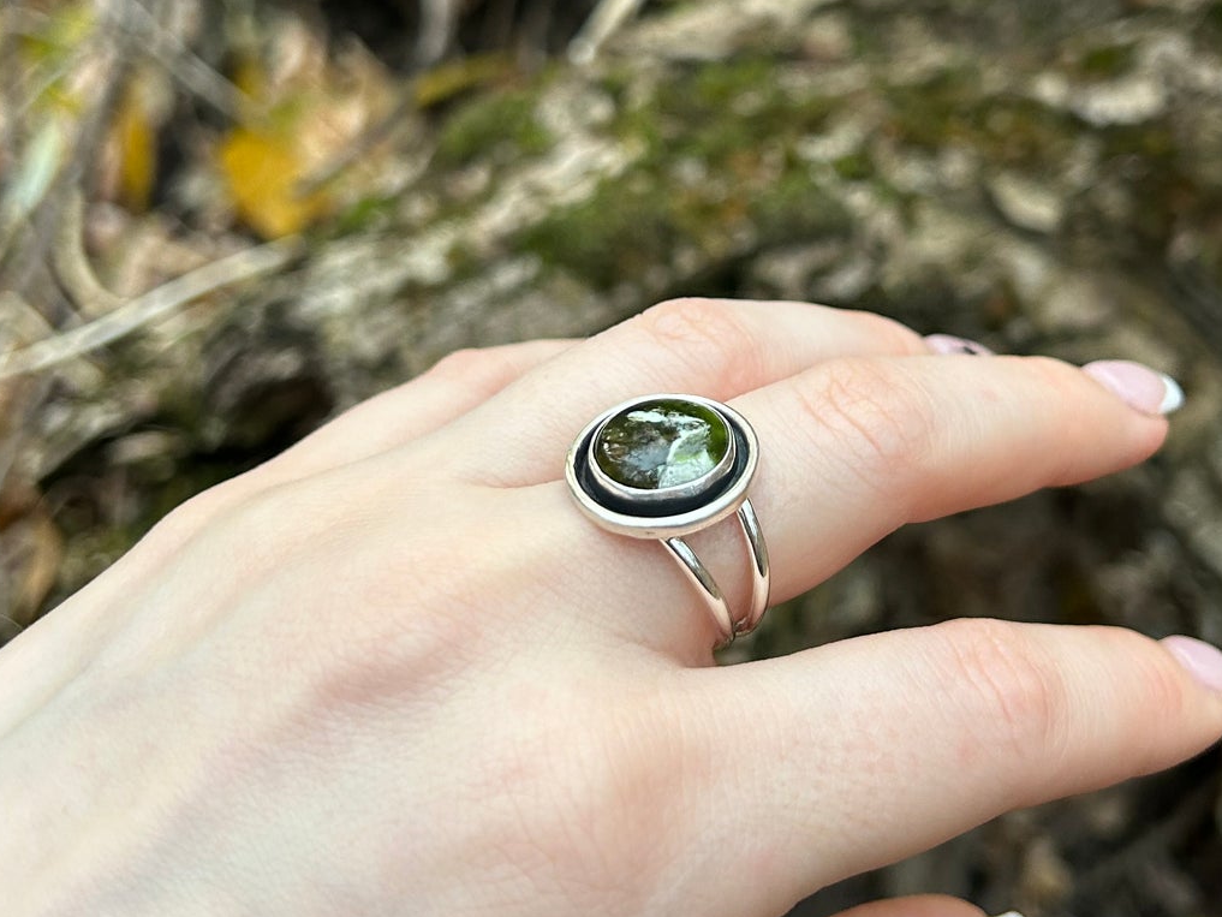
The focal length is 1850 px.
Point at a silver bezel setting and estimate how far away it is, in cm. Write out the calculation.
Location: (659, 505)
Opposite edges: (571, 490), (758, 460)
Span in the image = sqrt((758 - 571)^2 + (490 - 460)^2) = 189 px
Actual span ≈ 1.8 cm
Depth = focal length * actual span / span in the image = 1850 * 1.8 / 189 = 17.6 cm
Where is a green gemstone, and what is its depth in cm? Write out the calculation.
Location: (661, 445)
Opposite edges: (592, 454), (728, 438)
Span in the image = sqrt((728 - 592)^2 + (454 - 438)^2) = 137 px
Actual span ≈ 1.3 cm
Depth = focal length * actual span / span in the image = 1850 * 1.3 / 137 = 17.6 cm
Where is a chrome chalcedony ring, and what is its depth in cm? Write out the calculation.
Location: (675, 487)
Opposite edges: (613, 405), (766, 609)
Span in the image = sqrt((766 - 613)^2 + (609 - 405)^2) = 255 px
Actual span ≈ 2.5 cm
Depth = focal length * actual span / span in the image = 1850 * 2.5 / 255 = 18.1 cm
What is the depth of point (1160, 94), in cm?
24.7
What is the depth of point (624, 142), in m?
0.260
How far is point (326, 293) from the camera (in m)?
0.262
